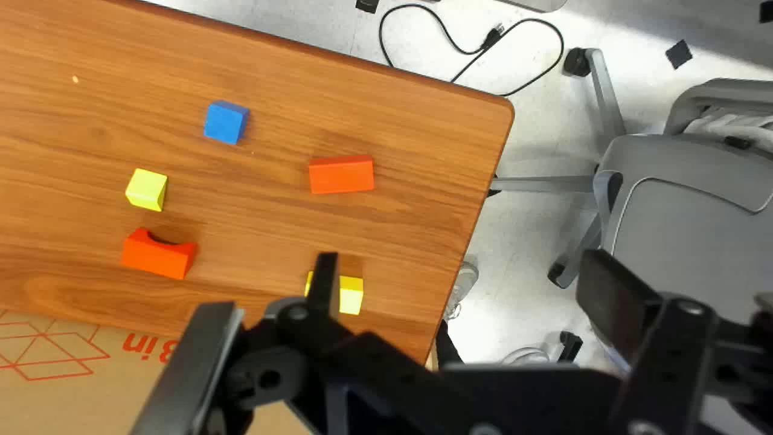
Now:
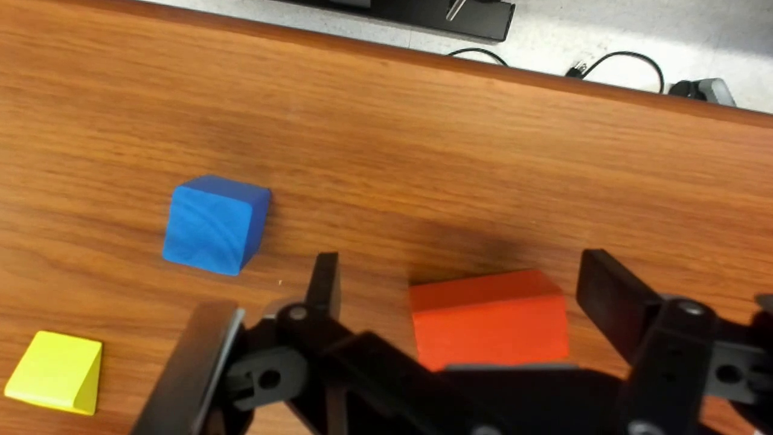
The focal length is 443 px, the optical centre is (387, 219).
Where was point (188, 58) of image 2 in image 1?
[213, 45]
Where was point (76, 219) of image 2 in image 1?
[157, 115]
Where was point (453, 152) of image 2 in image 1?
[333, 98]
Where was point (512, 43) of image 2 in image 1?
[447, 3]
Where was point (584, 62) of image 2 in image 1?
[503, 25]
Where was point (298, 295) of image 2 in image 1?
[261, 159]
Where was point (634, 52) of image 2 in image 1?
[543, 20]
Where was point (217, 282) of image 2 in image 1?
[223, 150]
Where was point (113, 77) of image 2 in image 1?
[178, 50]
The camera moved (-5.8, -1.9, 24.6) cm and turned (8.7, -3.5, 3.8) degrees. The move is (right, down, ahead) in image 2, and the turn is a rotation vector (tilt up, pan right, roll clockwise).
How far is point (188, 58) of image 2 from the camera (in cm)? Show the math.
In image 1: (213, 45)
Lens distortion: small
With the camera's turn undone = (213, 45) rotated by (-8.7, 3.5, -3.8) degrees = (242, 132)
Shift in y = 132 - 58 = 74 px
Pixels from centre = 132 - 219 = -87 px
Depth = (focal length * move down - pixels from centre * move ahead) / shift = (443 * (-1.9) - (-87) * 24.6) / 74 = (-841.7 - (-2140.2)) / 74 = 1298.5 / 74 = 17.5 cm
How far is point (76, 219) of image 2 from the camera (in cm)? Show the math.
In image 1: (157, 115)
Lens distortion: small
With the camera's turn undone = (157, 115) rotated by (-8.7, 3.5, -3.8) degrees = (191, 200)
Shift in x = 191 - 76 = 115 px
Pixels from centre = 191 - 387 = -196 px
Depth = (focal length * move right - pixels from centre * move ahead) / shift = (443 * (-5.8) - (-196) * 24.6) / 115 = (-2569.4 - (-4821.6)) / 115 = 2252.2 / 115 = 19.6 cm
